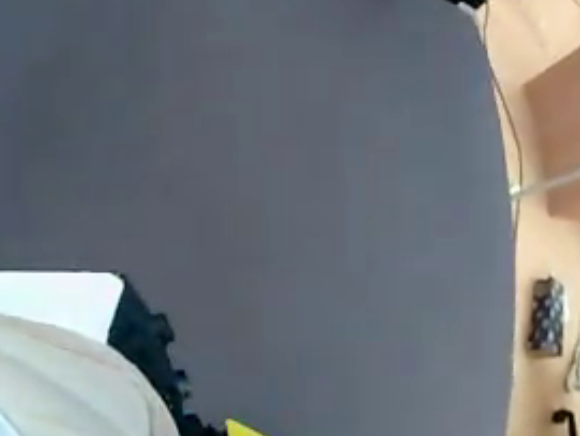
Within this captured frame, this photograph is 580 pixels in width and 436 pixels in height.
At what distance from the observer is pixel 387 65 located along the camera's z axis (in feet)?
1.78

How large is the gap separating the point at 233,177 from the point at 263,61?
144 millimetres

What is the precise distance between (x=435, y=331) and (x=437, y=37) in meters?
0.39

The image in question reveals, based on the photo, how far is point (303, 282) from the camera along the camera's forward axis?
437 millimetres

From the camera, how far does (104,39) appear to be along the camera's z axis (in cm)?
43.0

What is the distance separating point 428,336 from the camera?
1.546 feet

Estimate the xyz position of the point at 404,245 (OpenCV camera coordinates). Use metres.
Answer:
(0.126, 0.029, 0.485)

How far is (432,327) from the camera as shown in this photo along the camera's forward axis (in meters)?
0.47

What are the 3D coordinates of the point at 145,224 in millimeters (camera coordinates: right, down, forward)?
(-132, 5, 400)

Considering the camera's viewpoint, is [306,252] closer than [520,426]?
Yes

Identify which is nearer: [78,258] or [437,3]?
[78,258]

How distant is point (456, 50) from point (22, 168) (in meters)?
0.58

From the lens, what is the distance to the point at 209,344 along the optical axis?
39.3 centimetres

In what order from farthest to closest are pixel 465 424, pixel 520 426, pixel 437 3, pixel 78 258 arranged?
pixel 520 426, pixel 437 3, pixel 465 424, pixel 78 258

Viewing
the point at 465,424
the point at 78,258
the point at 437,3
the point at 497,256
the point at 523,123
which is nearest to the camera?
the point at 78,258

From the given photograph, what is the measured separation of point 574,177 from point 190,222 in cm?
117.8

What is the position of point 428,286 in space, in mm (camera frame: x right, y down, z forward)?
(155, 72, 484)

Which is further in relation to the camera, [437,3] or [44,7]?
[437,3]

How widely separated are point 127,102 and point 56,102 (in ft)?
0.24

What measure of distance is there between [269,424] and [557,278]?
166.6cm

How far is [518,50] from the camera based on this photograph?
1882 mm

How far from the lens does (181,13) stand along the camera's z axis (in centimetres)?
46.7

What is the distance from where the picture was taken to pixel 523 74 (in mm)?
1839
